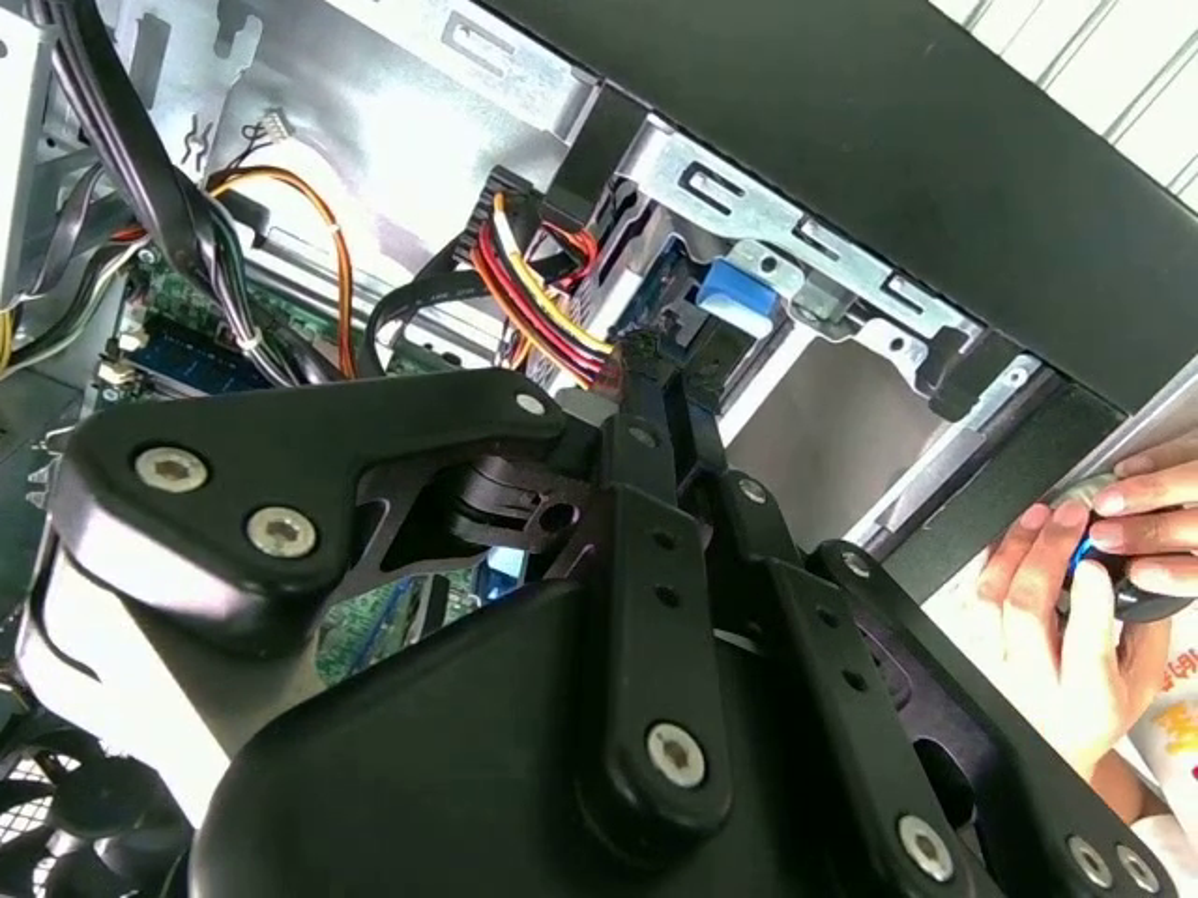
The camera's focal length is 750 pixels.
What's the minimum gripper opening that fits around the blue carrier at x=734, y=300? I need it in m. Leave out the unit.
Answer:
0.011
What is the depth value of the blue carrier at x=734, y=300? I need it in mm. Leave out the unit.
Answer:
155
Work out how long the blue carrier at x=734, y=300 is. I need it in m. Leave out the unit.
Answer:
0.018
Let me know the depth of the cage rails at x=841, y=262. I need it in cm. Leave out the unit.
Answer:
14.3
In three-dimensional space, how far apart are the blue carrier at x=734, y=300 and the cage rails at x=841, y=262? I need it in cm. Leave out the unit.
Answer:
2.3
